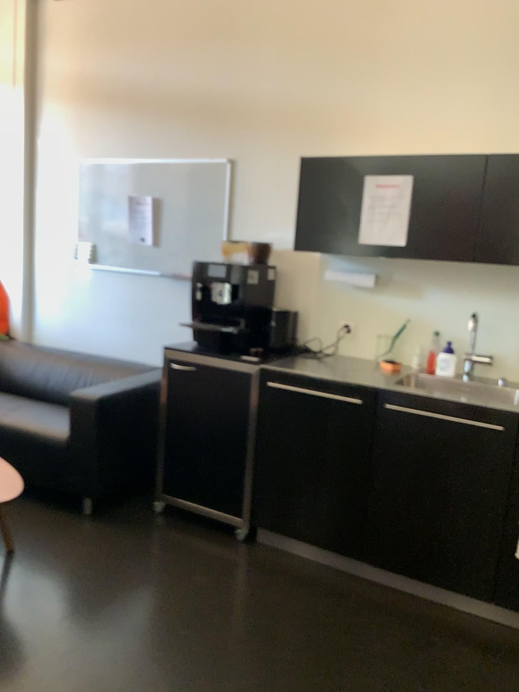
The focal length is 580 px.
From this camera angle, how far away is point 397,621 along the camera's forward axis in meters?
2.32

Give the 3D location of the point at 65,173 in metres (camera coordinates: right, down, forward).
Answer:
(-1.33, -1.16, 3.98)

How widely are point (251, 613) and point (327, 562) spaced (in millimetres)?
518

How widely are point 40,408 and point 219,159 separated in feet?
5.73

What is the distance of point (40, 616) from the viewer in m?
2.20

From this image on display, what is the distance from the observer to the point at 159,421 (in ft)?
10.1

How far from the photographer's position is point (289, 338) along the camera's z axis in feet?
10.7

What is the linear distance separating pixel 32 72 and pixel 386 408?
11.1ft

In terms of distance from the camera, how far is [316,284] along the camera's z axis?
320cm

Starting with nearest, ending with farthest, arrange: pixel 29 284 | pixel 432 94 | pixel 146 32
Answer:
1. pixel 432 94
2. pixel 146 32
3. pixel 29 284

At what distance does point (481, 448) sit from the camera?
2.27 meters

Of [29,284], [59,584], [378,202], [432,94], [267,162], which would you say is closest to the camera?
[59,584]

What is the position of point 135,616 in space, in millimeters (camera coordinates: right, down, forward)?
(-478, 1038, 2230)

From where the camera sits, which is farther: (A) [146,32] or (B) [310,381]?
(A) [146,32]

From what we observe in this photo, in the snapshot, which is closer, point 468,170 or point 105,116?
point 468,170

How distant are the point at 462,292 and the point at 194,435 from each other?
58.9 inches

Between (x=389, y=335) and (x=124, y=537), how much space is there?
5.45 ft

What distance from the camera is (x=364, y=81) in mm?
2941

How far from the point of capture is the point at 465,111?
2721 millimetres

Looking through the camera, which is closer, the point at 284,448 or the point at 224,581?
the point at 224,581

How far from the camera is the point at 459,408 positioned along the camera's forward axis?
2289 millimetres

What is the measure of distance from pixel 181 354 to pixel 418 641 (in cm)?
165

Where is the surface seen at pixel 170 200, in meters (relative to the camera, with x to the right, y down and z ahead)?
(-0.55, -0.88, 3.57)
